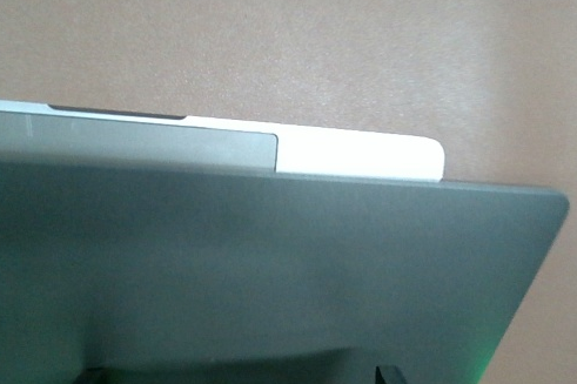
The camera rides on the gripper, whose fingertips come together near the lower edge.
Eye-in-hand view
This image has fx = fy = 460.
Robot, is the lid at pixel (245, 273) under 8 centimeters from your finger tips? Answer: Yes
